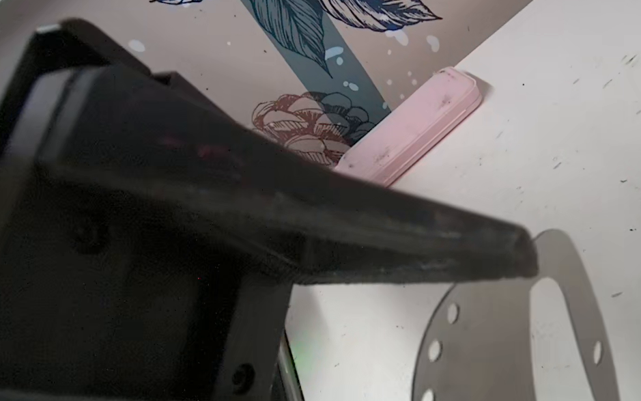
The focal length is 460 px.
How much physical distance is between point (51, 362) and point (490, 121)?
535 mm

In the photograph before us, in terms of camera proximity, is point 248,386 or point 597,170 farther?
point 597,170

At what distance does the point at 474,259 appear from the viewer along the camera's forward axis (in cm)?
7.3

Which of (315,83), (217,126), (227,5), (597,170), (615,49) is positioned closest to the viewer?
(217,126)

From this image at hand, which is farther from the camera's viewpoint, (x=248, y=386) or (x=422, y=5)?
(x=422, y=5)

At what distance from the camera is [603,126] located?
42.9cm

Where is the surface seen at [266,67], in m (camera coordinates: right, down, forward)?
(-0.064, -0.169, 0.702)

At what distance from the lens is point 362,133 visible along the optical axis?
2.534 feet

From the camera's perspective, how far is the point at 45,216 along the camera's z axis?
0.092m

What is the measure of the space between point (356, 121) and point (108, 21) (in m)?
0.327

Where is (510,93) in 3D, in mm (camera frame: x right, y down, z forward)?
(240, -127, 553)

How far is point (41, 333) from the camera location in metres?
0.090

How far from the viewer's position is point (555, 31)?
57.4 cm

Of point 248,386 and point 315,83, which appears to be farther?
point 315,83

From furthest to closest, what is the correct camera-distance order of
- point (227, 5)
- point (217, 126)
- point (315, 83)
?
point (315, 83)
point (227, 5)
point (217, 126)

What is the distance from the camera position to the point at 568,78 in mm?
506

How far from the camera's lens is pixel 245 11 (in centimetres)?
66.8

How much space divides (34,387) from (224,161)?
4.7 centimetres

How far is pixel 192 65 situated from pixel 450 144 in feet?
1.158

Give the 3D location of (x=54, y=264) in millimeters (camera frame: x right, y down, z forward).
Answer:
(-43, 11, 92)

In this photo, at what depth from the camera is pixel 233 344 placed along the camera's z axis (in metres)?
0.121

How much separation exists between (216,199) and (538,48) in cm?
61.0
